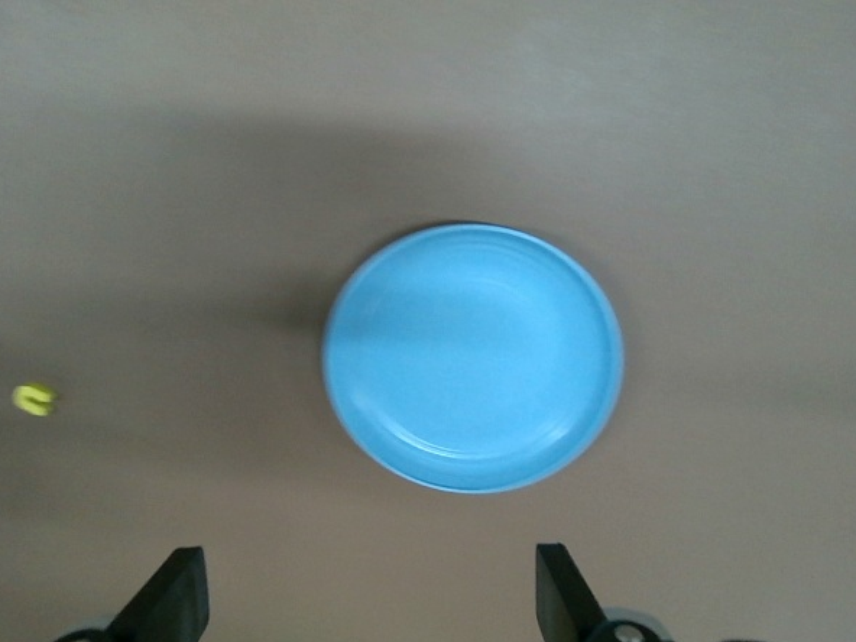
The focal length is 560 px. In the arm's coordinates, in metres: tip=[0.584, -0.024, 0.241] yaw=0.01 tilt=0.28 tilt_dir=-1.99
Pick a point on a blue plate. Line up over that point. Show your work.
Blue plate: pixel (474, 357)
Going straight down, the gripper lands at: (431, 310)
Offset right in the picture: about 0.031 m
Offset up in the picture: about -0.034 m
Picture right, in the arm's axes = (cos(yaw), sin(yaw)) = (cos(0.01), sin(0.01)) = (1.000, 0.010)
Picture up, in the arm's axes = (-sin(yaw), cos(yaw)) = (-0.010, 1.000)
Move = offset right * picture right + offset up * picture up = 0.031 * (1.000, 0.010) + (-0.034) * (-0.010, 1.000) = (0.031, -0.034) m
New position = tip + move = (0.584, -0.024) + (0.031, -0.034) = (0.615, -0.058) m
Length of the move = sqrt(0.031^2 + (-0.034)^2) = 0.046 m
Already lined up (within 0.02 m)? 0.046 >= 0.02, so no
